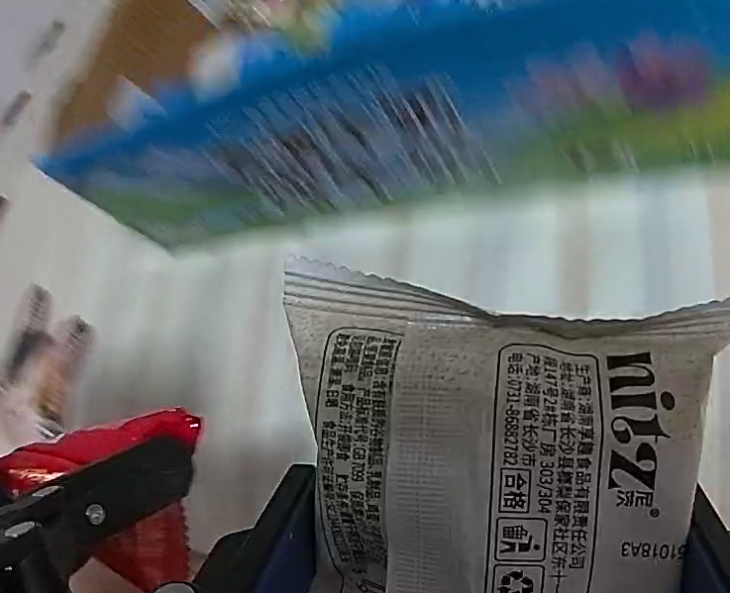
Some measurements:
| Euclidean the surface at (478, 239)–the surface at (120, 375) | 22.5 cm |
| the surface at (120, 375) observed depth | 34.3 cm |
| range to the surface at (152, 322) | 34.5 cm |
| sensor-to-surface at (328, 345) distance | 10.5 cm |
